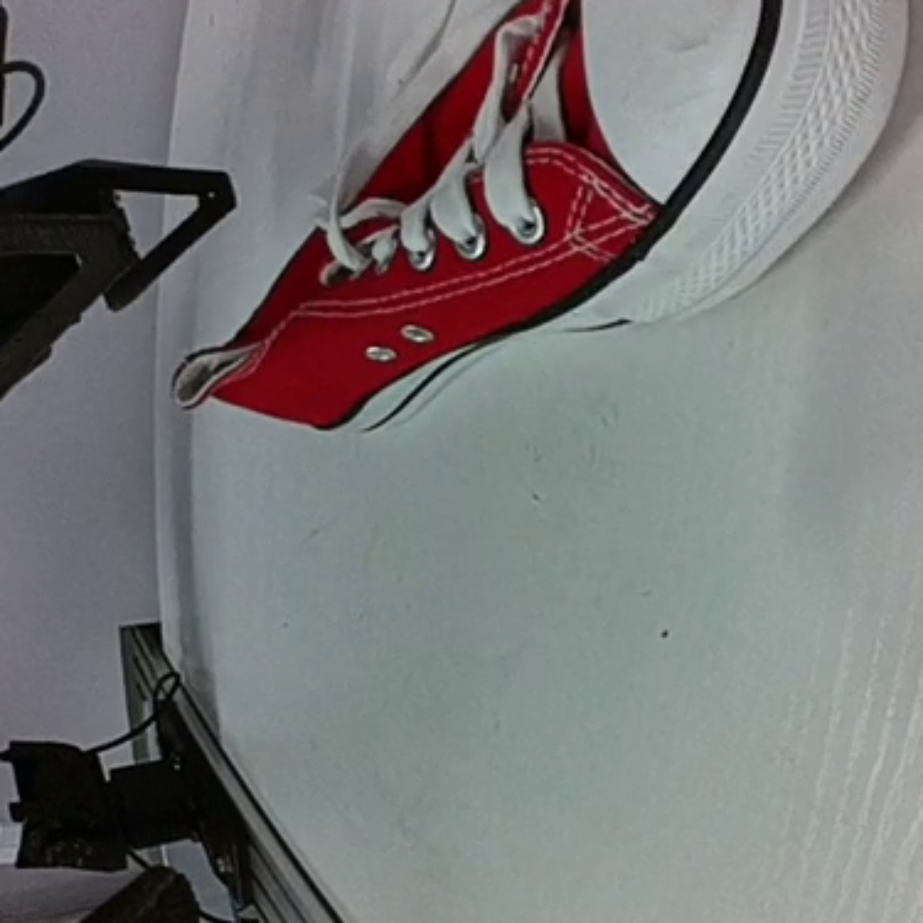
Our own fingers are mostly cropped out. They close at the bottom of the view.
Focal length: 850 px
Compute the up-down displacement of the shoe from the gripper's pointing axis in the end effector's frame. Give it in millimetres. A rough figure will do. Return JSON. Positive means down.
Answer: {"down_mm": -76}
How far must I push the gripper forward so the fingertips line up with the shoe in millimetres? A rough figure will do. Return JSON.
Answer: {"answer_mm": 99}
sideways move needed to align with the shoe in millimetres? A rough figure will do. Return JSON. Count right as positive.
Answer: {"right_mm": 6}
